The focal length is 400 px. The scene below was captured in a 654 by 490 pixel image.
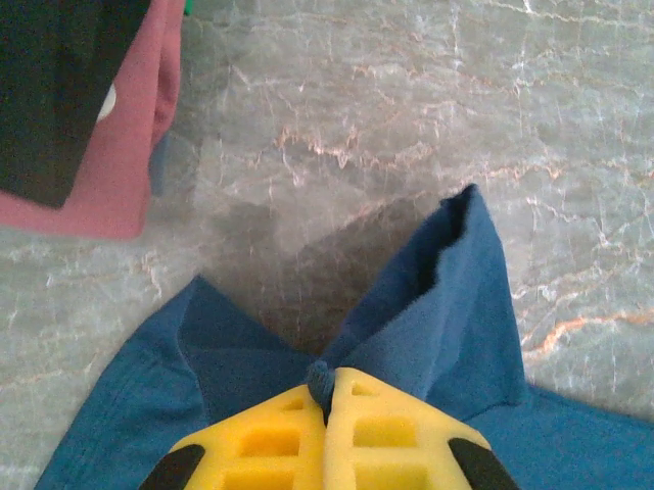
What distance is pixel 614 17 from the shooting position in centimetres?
23.1

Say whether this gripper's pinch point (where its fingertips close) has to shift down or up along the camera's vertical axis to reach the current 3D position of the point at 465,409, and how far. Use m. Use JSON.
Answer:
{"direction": "down", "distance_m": 0.056}

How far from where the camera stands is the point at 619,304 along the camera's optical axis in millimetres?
242

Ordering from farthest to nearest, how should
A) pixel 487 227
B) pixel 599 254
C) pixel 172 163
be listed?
pixel 599 254
pixel 487 227
pixel 172 163

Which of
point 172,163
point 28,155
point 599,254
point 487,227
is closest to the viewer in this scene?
point 28,155

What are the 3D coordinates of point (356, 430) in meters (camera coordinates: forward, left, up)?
(0.069, -0.006, -0.032)

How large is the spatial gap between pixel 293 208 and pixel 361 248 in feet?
0.134

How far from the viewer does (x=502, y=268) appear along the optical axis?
0.218 meters

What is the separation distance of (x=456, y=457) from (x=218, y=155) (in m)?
0.170

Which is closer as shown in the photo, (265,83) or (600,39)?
(265,83)

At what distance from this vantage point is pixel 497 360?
22.2 cm

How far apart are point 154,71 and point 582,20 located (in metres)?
0.237

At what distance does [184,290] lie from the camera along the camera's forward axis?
19.4 centimetres

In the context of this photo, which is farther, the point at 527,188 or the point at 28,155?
the point at 527,188

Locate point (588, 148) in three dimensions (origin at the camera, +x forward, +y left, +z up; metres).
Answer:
(0.232, -0.155, 0.057)

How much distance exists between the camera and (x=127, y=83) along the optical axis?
0.121m

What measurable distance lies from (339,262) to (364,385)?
0.410 feet

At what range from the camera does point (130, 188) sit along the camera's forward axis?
0.419 feet

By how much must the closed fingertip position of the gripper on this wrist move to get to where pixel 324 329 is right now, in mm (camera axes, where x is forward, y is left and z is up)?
(115, 0, -8)

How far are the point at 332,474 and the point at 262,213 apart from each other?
15.5cm

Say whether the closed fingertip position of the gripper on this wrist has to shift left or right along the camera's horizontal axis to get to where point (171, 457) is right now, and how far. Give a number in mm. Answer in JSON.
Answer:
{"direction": "left", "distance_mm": 24}

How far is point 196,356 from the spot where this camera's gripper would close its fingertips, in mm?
97

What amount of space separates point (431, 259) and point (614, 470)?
18.4 centimetres

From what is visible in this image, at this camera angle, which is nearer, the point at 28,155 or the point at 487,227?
the point at 28,155

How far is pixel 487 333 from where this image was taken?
22.0 cm

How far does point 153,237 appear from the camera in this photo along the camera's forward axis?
19.1cm

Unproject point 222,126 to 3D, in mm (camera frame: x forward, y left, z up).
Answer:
(194, 48, 58)
